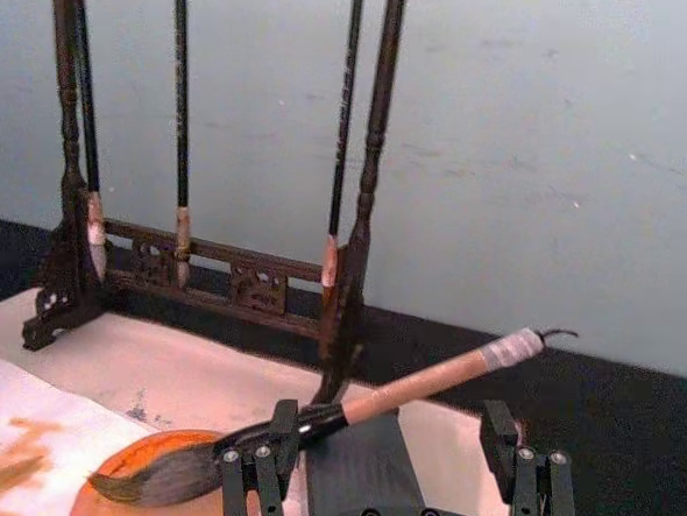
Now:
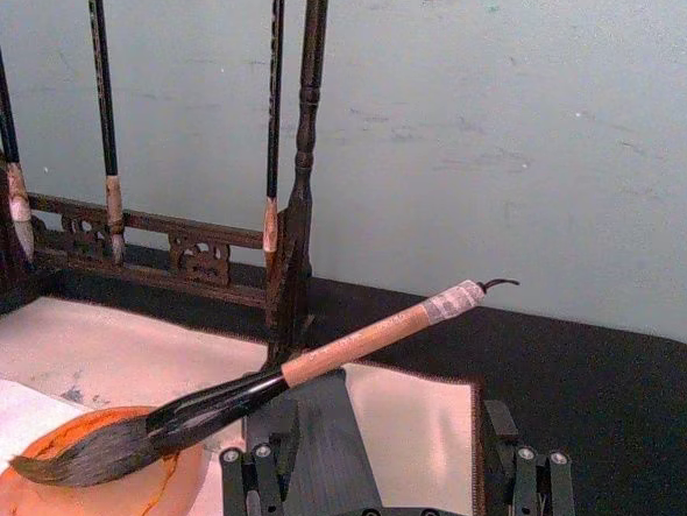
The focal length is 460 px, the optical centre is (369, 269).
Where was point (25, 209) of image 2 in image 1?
[100, 233]
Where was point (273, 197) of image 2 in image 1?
[334, 234]
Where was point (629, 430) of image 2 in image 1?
[683, 482]
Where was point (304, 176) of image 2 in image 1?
[365, 216]
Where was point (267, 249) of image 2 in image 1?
[325, 284]
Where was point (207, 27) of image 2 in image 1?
[271, 64]
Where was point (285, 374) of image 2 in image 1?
[346, 412]
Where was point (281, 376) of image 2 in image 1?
[341, 414]
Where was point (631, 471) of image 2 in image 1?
out of view
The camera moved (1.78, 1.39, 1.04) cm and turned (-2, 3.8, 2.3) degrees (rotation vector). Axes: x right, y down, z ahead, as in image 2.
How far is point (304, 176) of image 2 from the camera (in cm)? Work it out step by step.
Same point in image 1: (365, 216)
Lens distortion: small
Without the rotation = (365, 216) rotated by (2, -3.8, -2.3) degrees = (332, 200)
Disparity in x = 332 − 304 = 28 px
Pixels from centre = 332 − 369 = -37 px
Depth = (focal length × move right − pixels from centre × move ahead) / disparity = (460 × 1.78 − (-37) × 1.04) / 28 = (818.8 − (-38.48)) / 28 = 857.28 / 28 = 30.6 cm
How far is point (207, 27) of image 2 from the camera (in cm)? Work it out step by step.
Same point in image 1: (271, 64)
Lens distortion: small
Without the rotation = (271, 64) rotated by (2, -3.8, -2.3) degrees = (228, 46)
Disparity in x = 228 − 207 = 21 px
Pixels from centre = 228 − 369 = -141 px
Depth = (focal length × move right − pixels from centre × move ahead) / disparity = (460 × 1.78 − (-141) × 1.04) / 21 = (818.8 − (-146.64)) / 21 = 965.44 / 21 = 46.0 cm
